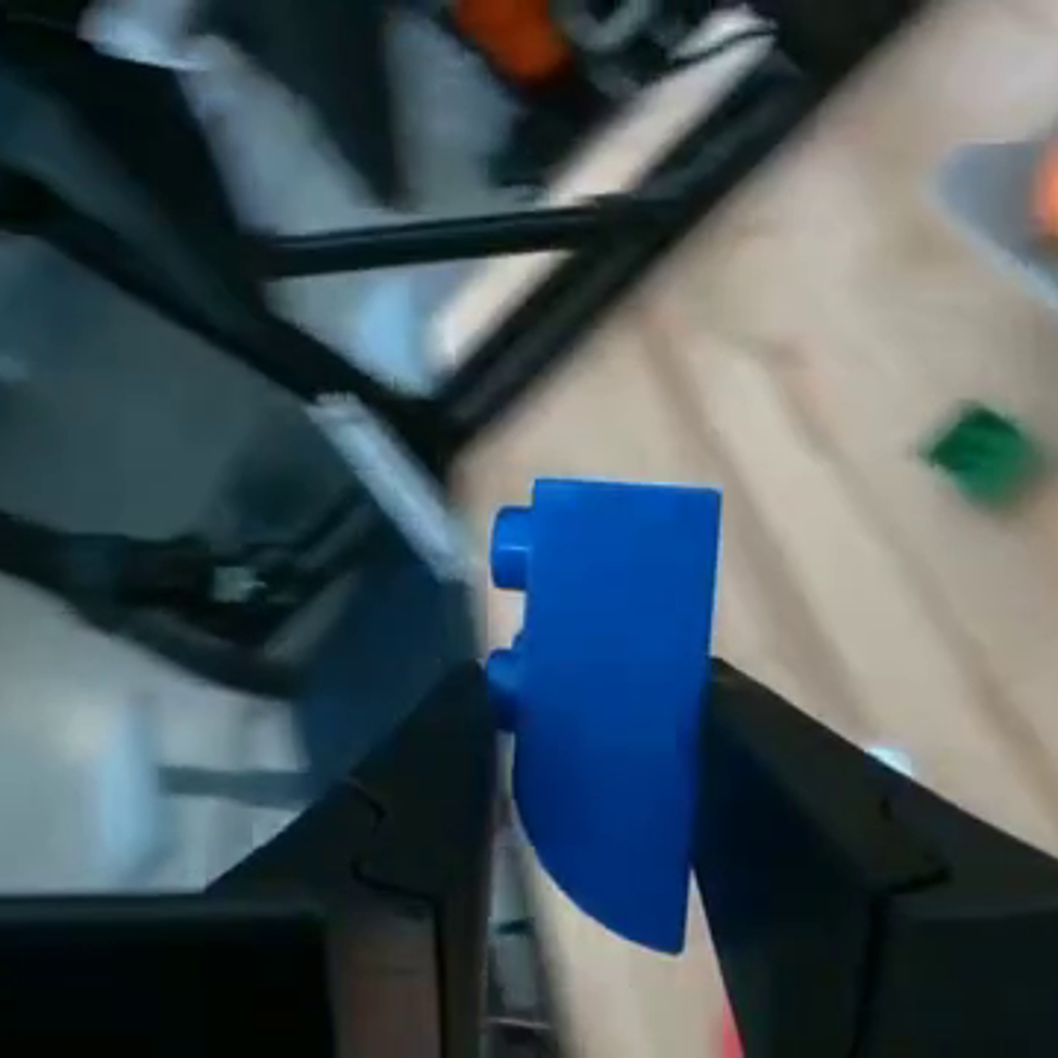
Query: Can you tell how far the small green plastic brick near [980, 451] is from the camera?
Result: About 0.362 meters.
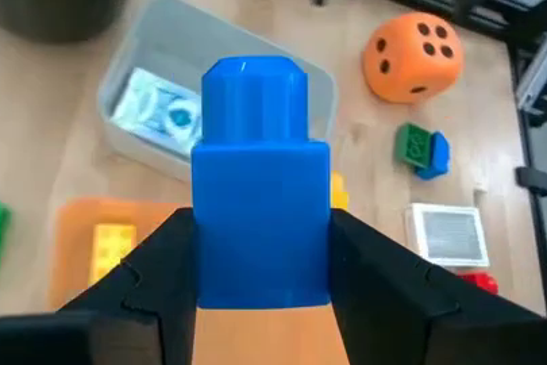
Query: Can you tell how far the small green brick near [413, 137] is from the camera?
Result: About 0.502 meters.
